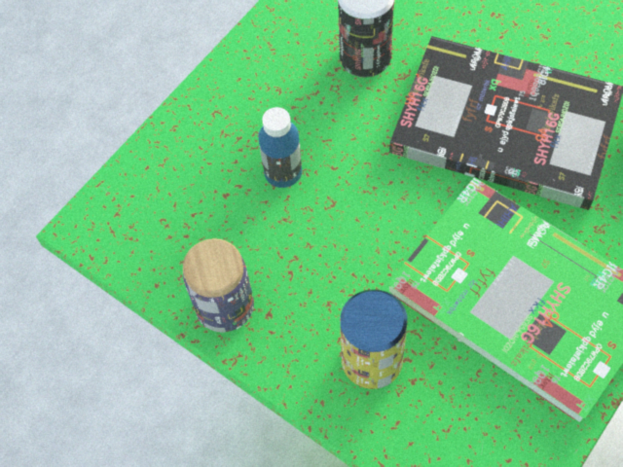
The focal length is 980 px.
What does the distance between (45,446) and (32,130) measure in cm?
74.9

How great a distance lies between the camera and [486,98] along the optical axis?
46.44 inches

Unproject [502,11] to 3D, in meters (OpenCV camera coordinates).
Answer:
(0.248, -0.289, 1.269)

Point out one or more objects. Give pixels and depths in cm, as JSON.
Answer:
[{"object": "jar", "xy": [218, 285], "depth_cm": 98.8}, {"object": "can", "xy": [373, 338], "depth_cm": 94.2}, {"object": "bottle", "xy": [279, 149], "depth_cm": 109.0}, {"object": "book", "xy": [508, 122], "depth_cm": 116.3}]

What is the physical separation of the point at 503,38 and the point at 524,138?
0.554 ft

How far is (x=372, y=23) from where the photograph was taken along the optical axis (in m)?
1.133

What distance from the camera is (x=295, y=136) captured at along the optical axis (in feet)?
3.594

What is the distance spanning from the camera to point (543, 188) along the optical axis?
112.5 centimetres

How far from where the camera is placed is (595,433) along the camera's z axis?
3.327 feet

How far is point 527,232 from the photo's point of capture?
43.28 inches

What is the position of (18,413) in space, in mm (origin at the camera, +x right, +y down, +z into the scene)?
(-587, 359, 1955)

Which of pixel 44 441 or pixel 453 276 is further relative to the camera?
pixel 44 441

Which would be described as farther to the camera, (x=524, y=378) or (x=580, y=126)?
(x=580, y=126)

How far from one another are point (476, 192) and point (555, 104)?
0.155 meters

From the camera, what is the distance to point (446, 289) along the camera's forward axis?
3.515 feet

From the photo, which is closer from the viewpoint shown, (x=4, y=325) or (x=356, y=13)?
(x=356, y=13)

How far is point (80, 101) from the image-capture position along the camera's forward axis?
7.526 ft

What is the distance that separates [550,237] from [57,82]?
154.8cm
